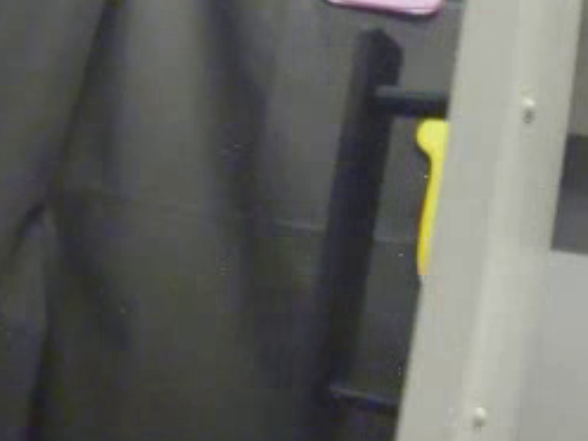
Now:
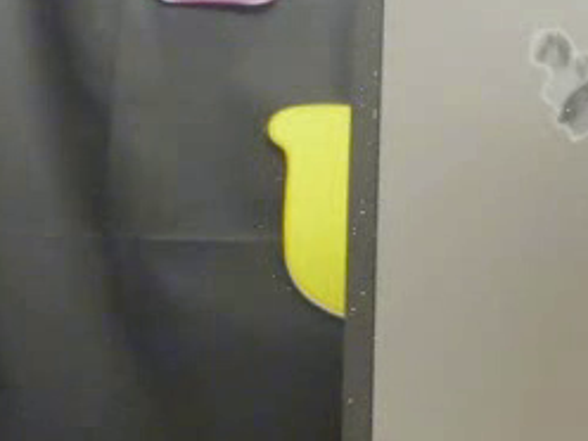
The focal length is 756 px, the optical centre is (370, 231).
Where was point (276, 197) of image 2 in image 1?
[416, 201]
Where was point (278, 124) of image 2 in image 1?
[426, 131]
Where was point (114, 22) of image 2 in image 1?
[280, 15]
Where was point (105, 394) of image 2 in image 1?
[221, 366]
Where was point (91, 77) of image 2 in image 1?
[253, 65]
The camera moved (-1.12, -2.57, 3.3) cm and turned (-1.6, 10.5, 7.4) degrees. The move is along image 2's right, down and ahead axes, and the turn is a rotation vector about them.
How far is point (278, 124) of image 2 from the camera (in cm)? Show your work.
Same point in image 1: (426, 131)
Lens distortion: too large to triangulate
Depth by eye ≈ 99.8 cm
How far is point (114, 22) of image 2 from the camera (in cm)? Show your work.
Same point in image 1: (280, 15)
Lens distortion: too large to triangulate
Depth by eye ≈ 99.8 cm
